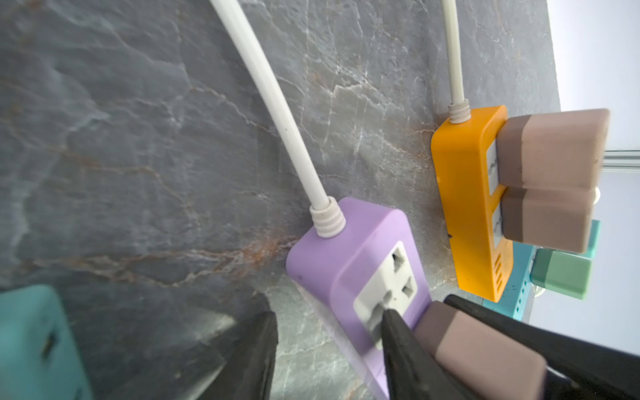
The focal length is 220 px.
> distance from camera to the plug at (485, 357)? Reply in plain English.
Roughly 9.2 centimeters.
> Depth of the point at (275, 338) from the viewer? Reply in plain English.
Close to 9.4 centimeters.
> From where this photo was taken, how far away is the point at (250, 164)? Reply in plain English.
The camera is 8.5 centimeters from the point at (250, 164).
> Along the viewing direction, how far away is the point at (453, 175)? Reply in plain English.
Close to 15.9 centimeters.
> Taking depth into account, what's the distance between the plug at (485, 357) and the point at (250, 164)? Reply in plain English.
Roughly 11.9 centimeters.
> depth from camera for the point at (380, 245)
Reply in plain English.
Around 8.9 centimeters.
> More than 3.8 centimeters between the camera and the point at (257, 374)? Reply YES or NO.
YES.
